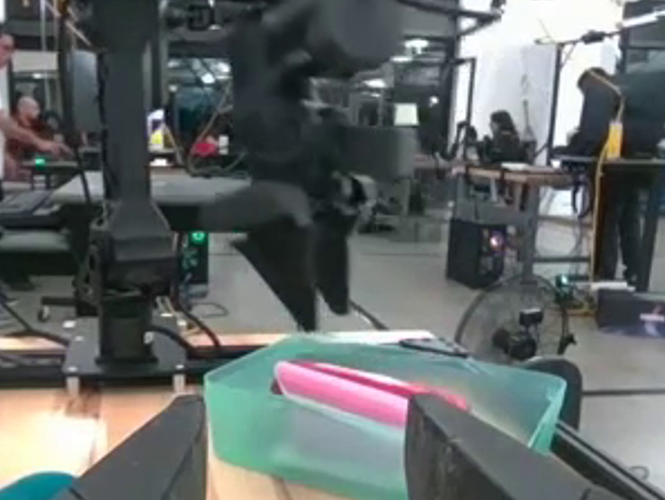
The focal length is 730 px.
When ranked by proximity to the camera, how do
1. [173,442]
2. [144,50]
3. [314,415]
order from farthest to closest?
[144,50] → [314,415] → [173,442]

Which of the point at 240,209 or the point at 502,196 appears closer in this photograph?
the point at 240,209

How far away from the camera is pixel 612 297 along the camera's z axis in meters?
4.00

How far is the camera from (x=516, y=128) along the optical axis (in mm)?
5298

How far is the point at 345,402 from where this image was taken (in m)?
0.54

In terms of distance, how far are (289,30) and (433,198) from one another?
5.58 metres

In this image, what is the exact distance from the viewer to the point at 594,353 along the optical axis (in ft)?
12.35

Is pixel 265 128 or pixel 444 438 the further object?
pixel 265 128

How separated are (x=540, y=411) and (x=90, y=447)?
377 millimetres

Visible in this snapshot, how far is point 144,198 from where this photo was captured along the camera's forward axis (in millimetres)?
695

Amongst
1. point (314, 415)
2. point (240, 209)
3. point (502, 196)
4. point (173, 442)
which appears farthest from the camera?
point (502, 196)

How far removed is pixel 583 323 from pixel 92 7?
3952mm

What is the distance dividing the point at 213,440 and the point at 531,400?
0.883 ft

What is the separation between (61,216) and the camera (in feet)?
3.98

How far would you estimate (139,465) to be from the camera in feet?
0.25

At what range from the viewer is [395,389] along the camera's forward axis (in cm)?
57.6

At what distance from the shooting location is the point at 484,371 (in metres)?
0.65

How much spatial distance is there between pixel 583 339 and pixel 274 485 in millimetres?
3701

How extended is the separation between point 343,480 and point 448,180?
206.10 inches

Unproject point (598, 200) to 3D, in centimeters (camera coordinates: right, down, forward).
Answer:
(141.0, -25.5, 409.8)

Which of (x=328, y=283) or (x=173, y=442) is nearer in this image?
(x=173, y=442)

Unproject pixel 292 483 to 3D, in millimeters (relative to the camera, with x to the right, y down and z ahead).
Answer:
(-31, 178, 543)

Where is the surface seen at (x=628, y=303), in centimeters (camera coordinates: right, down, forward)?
(153.7, 29.1, 399.7)
